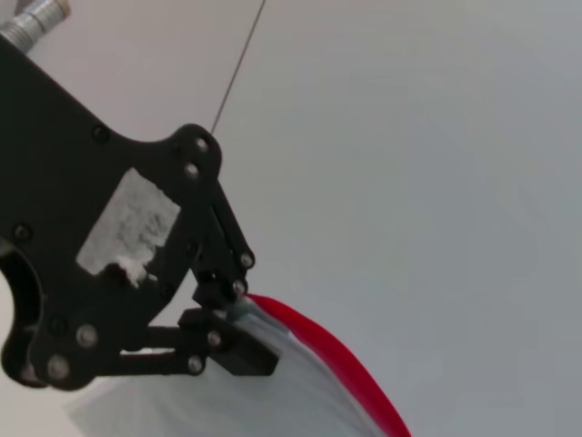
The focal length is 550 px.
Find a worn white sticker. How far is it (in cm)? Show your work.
Location: (127, 232)
Opposite edges: (101, 214), (158, 248)
Span in the image = √((158 − 101)² + (248 − 214)²) = 66 px
Real span ≈ 1.4 cm
Distance = focal length × real span / span in the image = 550 × 1.4 / 66 = 11.7 cm
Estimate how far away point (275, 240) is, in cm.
42.6
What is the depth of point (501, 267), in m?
0.34
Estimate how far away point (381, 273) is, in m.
0.38
